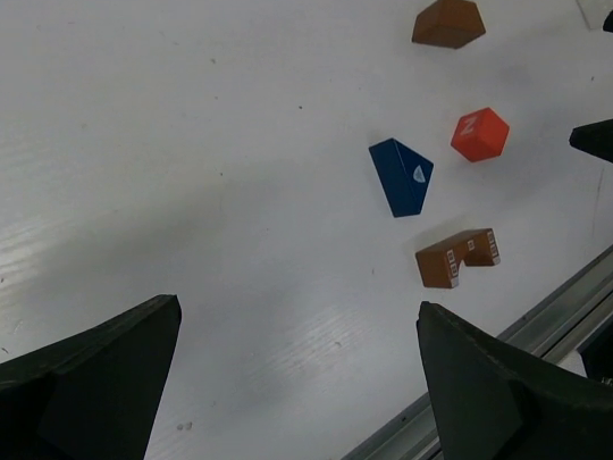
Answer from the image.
Discarding the one that sits lower in the picture, which of the brown block at <451, 23> or the red cube at <480, 135> is kept?
the brown block
Coming at the brown block at <451, 23> from the side opposite the gripper: is that from the left or right in the image?
right
Suppose someone pokes the red cube at <480, 135> so it slides right in the picture; does it go toward the centre or away from the centre of the frame?
away from the centre
Is the brown block at <451, 23> lost if only the right half of the frame is kept?
no
Rejecting the object shown higher in the frame, which of the brown block at <451, 23> or the red cube at <480, 135> would be chosen?
the red cube
